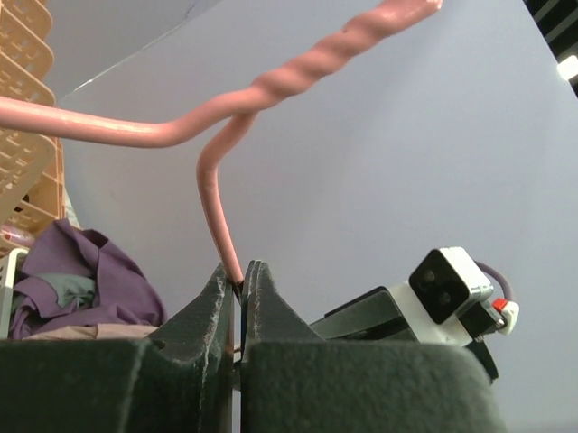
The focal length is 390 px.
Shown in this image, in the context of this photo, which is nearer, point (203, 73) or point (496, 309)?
point (496, 309)

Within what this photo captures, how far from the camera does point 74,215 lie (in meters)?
0.830

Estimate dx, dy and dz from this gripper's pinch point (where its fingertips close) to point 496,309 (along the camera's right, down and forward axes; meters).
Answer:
(0.155, 0.042, 0.120)

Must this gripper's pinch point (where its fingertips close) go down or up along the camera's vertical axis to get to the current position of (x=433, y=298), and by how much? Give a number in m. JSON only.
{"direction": "down", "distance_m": 0.036}

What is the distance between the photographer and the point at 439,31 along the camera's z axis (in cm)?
70.5

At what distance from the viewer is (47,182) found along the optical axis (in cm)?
65.7

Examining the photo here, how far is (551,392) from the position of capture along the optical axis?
2.145 feet

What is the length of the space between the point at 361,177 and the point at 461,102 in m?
0.209

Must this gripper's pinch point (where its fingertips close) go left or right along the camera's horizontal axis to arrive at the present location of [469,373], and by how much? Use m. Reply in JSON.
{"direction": "right", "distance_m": 0.032}

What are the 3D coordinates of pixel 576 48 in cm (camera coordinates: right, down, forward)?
(143.0, -84.0, 203.5)

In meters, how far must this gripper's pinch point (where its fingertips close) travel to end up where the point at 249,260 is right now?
0.631

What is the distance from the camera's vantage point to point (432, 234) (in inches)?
27.57

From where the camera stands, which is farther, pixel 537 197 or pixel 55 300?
pixel 537 197

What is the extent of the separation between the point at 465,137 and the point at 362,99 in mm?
190

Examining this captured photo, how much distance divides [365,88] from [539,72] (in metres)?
0.279

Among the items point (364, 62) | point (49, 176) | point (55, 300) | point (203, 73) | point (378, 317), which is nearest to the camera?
point (378, 317)

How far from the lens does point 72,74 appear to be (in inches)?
31.86

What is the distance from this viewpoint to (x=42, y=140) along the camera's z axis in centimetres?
39.3

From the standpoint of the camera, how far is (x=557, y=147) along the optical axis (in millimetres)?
660

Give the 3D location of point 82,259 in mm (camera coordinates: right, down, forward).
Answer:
(-328, 68, 597)

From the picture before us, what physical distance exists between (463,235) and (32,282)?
0.680 m

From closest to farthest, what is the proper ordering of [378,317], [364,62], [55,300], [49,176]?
[378,317] → [55,300] → [49,176] → [364,62]

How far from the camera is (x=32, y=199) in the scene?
2.134 feet

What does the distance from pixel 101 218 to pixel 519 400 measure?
87.7 centimetres

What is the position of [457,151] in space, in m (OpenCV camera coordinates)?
(0.290, -0.113, 0.693)

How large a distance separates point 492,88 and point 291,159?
36.5cm

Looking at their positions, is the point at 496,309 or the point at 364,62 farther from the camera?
the point at 364,62
